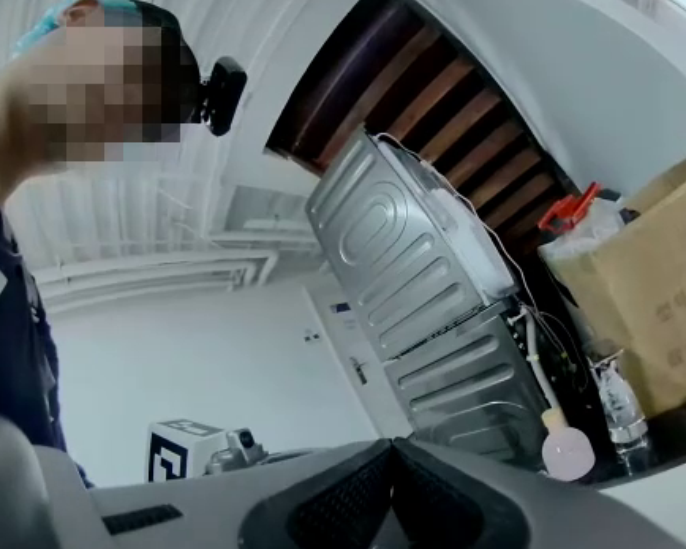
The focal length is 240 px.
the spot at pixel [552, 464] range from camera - 18.8 cm
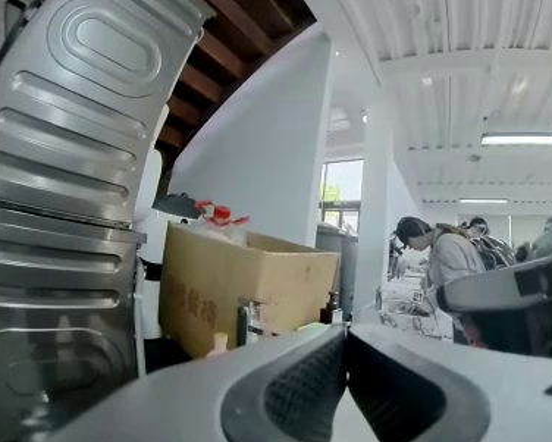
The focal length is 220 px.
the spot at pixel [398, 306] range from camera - 119.3 cm
